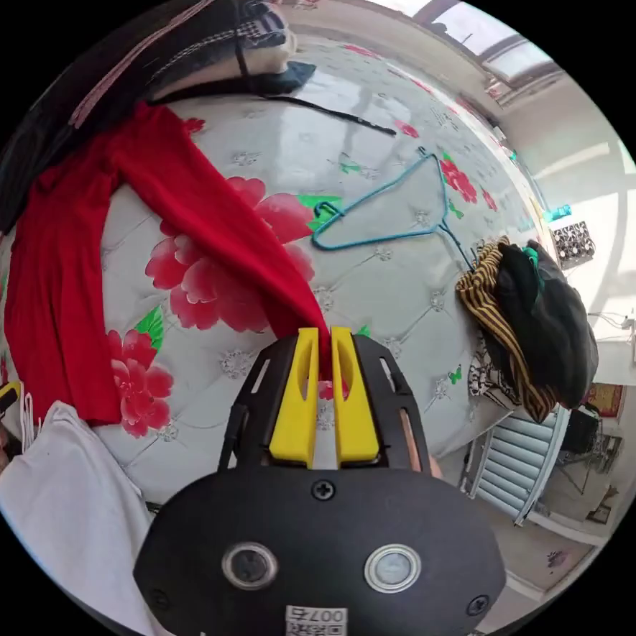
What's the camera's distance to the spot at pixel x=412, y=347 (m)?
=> about 0.259 m
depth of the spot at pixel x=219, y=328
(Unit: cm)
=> about 20.1 cm
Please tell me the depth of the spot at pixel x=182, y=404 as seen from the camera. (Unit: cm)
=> about 18.2 cm
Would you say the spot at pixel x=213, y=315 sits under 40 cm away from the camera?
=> yes
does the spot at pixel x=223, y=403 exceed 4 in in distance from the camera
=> yes
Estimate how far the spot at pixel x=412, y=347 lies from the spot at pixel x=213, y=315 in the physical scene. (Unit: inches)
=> about 10.0 in
